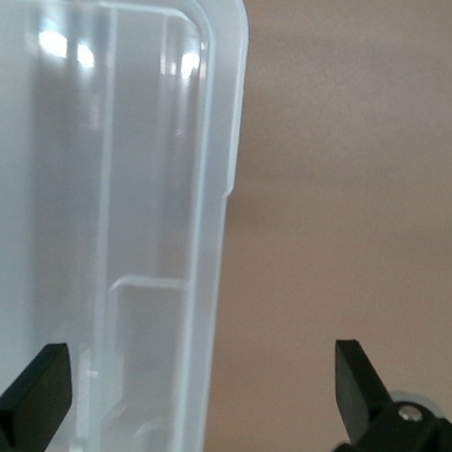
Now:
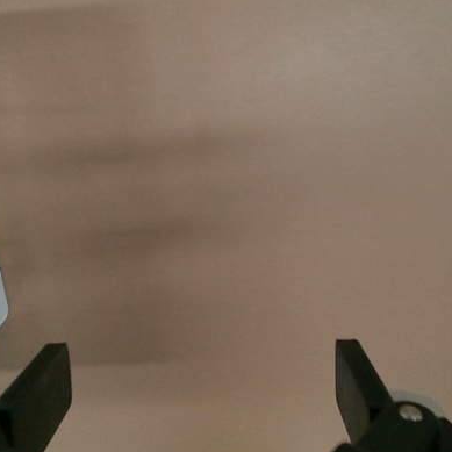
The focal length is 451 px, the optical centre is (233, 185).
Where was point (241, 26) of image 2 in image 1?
[303, 93]
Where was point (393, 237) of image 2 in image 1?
[426, 364]
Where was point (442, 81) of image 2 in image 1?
out of view
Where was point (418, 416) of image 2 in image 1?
on the gripper
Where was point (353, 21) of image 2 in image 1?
[437, 115]
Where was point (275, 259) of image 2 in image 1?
[287, 367]
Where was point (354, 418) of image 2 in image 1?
on the gripper
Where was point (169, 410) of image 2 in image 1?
out of view
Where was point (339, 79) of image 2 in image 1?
[406, 178]
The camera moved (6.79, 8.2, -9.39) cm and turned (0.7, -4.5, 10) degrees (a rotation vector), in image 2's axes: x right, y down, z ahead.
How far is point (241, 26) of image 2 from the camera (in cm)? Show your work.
Match in image 1: (303, 93)
Lens distortion: small
Corrected for the turn = (303, 93) rotated by (-0.7, 4.5, -10) degrees = (322, 83)
Disparity in x = 322 - 241 = 81 px
Pixels from centre = 322 - 233 = 89 px
Depth = (focal length × move right - pixels from centre × move ahead) / disparity = (451 × 6.79 - 89 × (-9.39)) / 81 = (3062.29 - (-835.71)) / 81 = 3898 / 81 = 48.1 cm
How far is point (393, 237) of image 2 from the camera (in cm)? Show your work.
Match in image 1: (426, 364)
Lens distortion: small
Corrected for the turn = (426, 364) rotated by (-0.7, 4.5, -10) degrees = (501, 337)
Disparity in x = 501 - 393 = 108 px
Pixels from centre = 501 - 233 = 268 px
Depth = (focal length × move right - pixels from centre × move ahead) / disparity = (451 × 6.79 - 268 × (-9.39)) / 108 = (3062.29 - (-2516.52)) / 108 = 5578.81 / 108 = 51.7 cm
